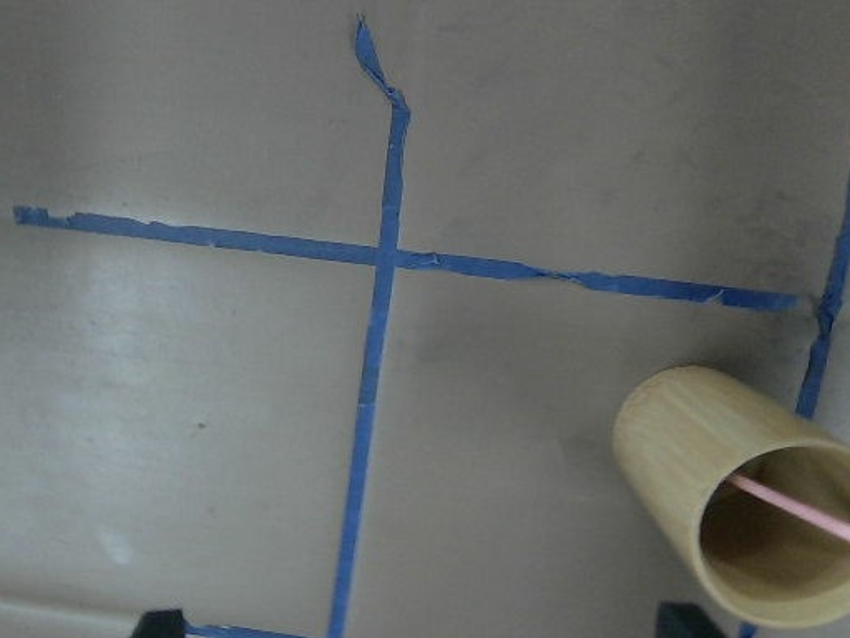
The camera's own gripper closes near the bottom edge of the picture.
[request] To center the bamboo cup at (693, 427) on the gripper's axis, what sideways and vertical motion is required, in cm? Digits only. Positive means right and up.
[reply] 13.8, 0.4
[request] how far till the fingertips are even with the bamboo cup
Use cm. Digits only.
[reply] 18.6
